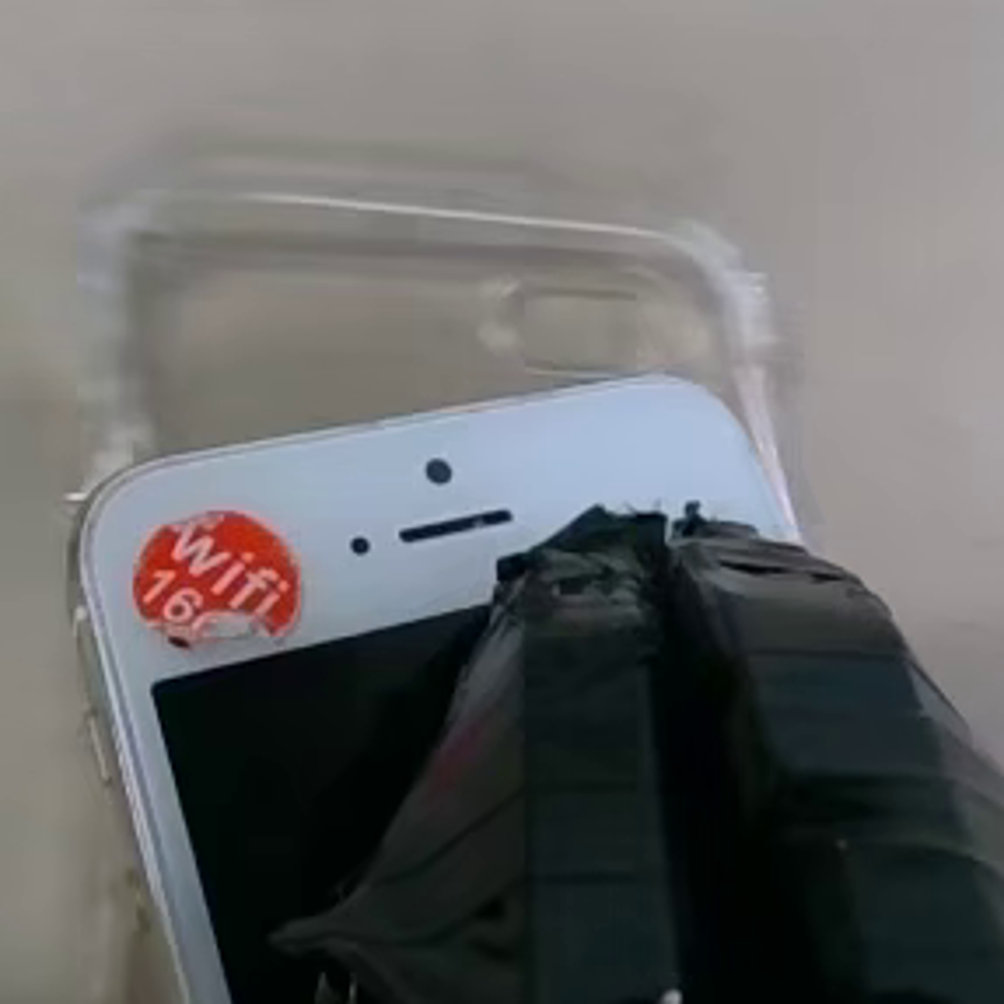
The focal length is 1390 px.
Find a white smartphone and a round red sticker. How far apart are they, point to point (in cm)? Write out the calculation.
White smartphone: pixel (281, 599), depth ≈ 9.3 cm
Round red sticker: pixel (218, 575), depth ≈ 9.2 cm
Gap across the image ≈ 0.4 cm
Depth gap = 9.3 − 9.2 = 0.1 cm
Straight-line distance = √(gap across the image² + depth gap²) = √(0.4² + 0.1²) = 0.4 cm
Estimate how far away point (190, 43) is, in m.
0.12
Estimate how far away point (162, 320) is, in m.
0.11
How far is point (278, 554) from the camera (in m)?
0.09
